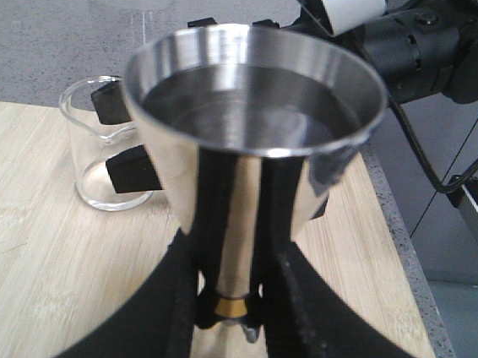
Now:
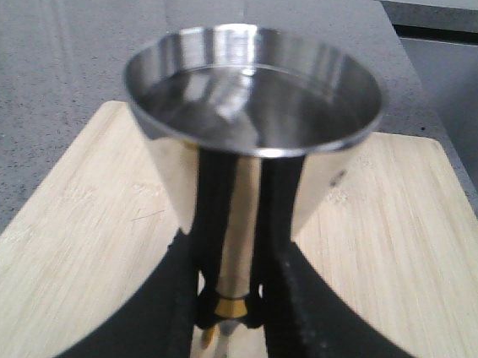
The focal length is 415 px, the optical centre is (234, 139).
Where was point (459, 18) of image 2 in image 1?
hidden
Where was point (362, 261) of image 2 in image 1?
hidden
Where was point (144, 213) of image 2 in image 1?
[1, 248]
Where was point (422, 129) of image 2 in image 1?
hidden
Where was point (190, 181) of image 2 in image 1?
moved
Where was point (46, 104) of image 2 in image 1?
out of view
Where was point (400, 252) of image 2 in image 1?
hidden
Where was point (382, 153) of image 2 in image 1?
hidden
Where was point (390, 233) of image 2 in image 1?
hidden
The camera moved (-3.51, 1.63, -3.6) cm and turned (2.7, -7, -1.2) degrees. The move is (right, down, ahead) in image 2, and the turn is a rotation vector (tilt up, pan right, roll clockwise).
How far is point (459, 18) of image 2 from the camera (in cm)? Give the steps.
Same point in image 1: hidden, so can't triangulate
Depth by eye ≈ 71.9 cm
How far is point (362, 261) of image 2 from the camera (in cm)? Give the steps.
Same point in image 1: hidden, so can't triangulate
Depth by eye ≈ 23.1 cm
